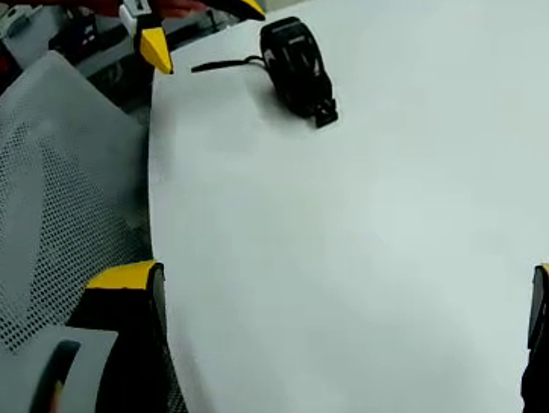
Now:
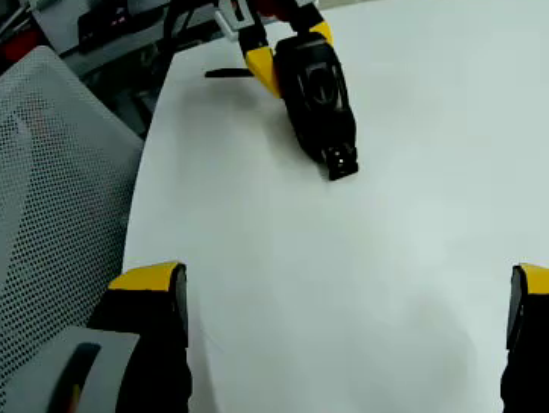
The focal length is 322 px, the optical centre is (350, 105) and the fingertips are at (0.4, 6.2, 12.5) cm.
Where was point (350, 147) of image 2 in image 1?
[329, 101]
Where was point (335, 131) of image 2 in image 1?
[316, 92]
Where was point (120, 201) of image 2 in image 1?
[137, 190]
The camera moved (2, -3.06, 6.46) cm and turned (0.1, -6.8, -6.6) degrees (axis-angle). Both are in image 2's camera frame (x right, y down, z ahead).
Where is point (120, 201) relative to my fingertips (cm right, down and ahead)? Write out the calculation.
Match in image 1: (137, 190)
Lens distortion: too large to triangulate
Depth by eye ≈ 24.9 cm
Right of the camera ≈ -22.7 cm
Down from the camera ≈ 9.4 cm
Offset = (right, down, depth) − fingertips = (-22.7, 9.4, 24.9) − (0.4, 6.2, 12.5) = (-23.1, 3.2, 12.4) cm
Between the fingers? no
